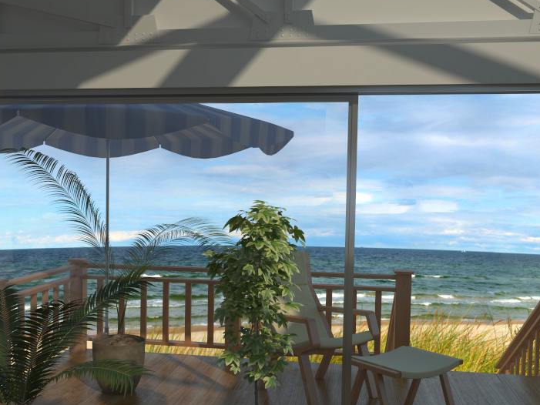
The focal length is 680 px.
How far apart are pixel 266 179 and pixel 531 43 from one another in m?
1.48

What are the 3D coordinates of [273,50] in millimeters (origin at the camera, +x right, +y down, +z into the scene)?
(14, -792, 3596)

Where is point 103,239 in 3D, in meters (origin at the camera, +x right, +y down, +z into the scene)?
(-0.95, 0.21, 3.86)

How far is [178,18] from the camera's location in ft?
12.3

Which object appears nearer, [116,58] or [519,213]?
[116,58]

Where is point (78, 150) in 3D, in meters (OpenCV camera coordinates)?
(-1.09, -0.30, 3.86)

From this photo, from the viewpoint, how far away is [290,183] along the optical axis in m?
3.72

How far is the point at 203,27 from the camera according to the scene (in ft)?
12.3

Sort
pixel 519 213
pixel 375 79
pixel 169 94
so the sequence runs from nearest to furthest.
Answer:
pixel 375 79, pixel 169 94, pixel 519 213

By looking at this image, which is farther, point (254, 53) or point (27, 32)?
point (27, 32)

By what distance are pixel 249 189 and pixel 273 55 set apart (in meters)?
0.72

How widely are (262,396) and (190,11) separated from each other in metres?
2.15

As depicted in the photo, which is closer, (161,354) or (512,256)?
(161,354)

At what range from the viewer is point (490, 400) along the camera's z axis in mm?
4874

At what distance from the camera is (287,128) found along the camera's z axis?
3716 mm

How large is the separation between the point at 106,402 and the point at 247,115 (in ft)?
6.01

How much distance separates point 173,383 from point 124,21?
204 centimetres

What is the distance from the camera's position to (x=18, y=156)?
3.91 meters

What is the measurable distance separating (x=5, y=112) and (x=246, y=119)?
1.43m

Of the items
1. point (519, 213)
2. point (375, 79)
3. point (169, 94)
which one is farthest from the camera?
point (519, 213)

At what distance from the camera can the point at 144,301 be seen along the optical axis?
383 centimetres

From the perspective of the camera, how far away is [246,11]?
12.2ft

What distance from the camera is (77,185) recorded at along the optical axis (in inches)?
152
